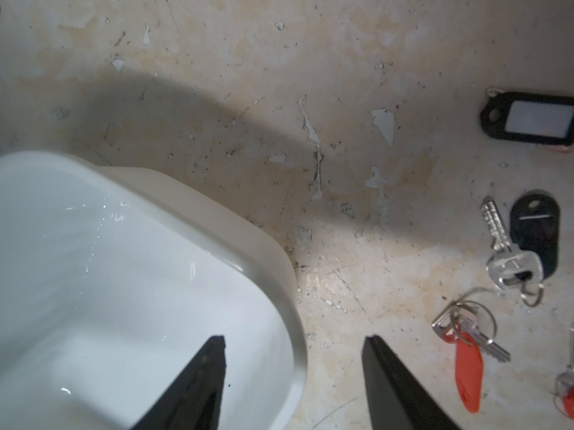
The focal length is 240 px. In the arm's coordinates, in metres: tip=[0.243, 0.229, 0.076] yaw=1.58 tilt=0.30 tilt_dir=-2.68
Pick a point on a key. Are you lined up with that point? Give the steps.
Key: at (513, 265)
Spot straight below the gripper: (288, 347)
Gap right in the picture ≈ 0.122 m
Gap up in the picture ≈ 0.013 m
Picture right, in the arm's axes = (cos(yaw), sin(yaw)) = (cos(1.58), sin(1.58)) = (-0.009, 1.000)
Picture up, in the arm's axes = (-sin(yaw), cos(yaw)) = (-1.000, -0.009)
Move = gap right × picture right + gap up × picture up = 0.122 × (-0.009, 1.000) + 0.013 × (-1.000, -0.009) = (-0.014, 0.122) m
Target = tip + move = (0.243, 0.229) + (-0.014, 0.122) = (0.229, 0.351) m
Length of the move = √((-0.014)² + 0.122²) = 0.123 m
Lined up (within 0.02 m)? 0.123 ≥ 0.02, so no
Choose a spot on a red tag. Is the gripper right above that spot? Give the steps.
Red tag: at (470, 360)
Spot straight below the gripper: (288, 347)
Gap right in the picture ≈ 0.109 m
Gap up in the picture ≈ -0.050 m
Picture right, in the arm's axes = (cos(yaw), sin(yaw)) = (cos(1.58), sin(1.58)) = (-0.009, 1.000)
Picture up, in the arm's axes = (-sin(yaw), cos(yaw)) = (-1.000, -0.009)
Move = gap right × picture right + gap up × picture up = 0.109 × (-0.009, 1.000) + (-0.050) × (-1.000, -0.009) = (0.049, 0.109) m
Target = tip + move = (0.243, 0.229) + (0.049, 0.109) = (0.292, 0.338) m
Length of the move = √(0.049² + 0.109²) = 0.120 m
Lined up (within 0.02 m)? 0.120 ≥ 0.02, so no
